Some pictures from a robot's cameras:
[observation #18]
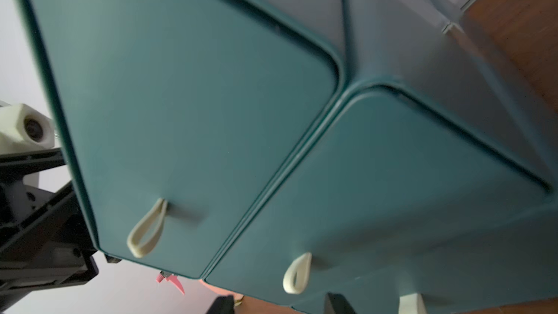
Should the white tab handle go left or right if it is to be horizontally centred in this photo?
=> right
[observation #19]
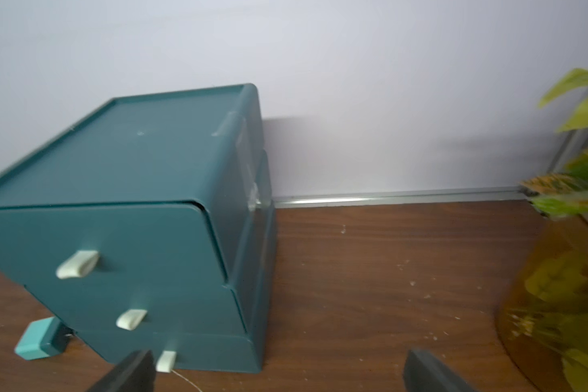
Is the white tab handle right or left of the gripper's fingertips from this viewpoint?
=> left
